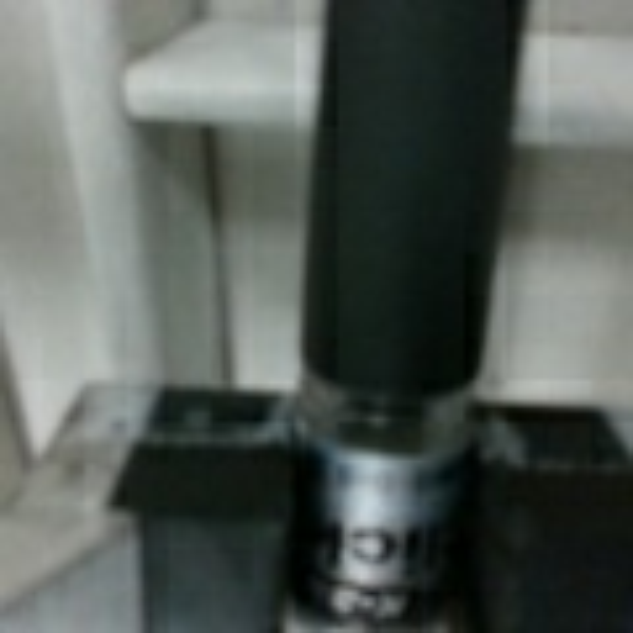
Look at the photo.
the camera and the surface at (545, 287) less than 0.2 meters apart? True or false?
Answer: true
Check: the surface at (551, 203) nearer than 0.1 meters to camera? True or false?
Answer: true
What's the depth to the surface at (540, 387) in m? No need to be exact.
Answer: The depth is 0.09 meters.
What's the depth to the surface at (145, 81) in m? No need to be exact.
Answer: 0.07 meters.
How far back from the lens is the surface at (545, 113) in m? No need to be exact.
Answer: About 0.06 meters.
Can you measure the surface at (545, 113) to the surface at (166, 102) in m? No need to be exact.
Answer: 0.03 meters or so.
